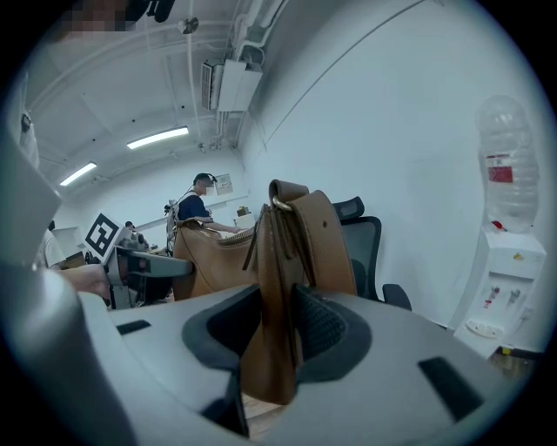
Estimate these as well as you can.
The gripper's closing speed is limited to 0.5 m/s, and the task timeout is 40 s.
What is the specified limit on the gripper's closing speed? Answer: 0.5 m/s
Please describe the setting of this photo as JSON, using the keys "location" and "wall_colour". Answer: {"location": "indoor workspace", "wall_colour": "white"}
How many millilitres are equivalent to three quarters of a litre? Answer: 750 millilitres
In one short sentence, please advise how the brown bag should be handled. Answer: Grip the bag gently but securely, so that its material is not scratched and its contents do not spill.
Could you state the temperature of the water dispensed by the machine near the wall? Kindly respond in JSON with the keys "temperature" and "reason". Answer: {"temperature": null, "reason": "The water temperature cannot be determined from a photo."}
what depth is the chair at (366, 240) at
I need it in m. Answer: 0.733 m.
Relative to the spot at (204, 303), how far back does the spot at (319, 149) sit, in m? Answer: 1.077 m.
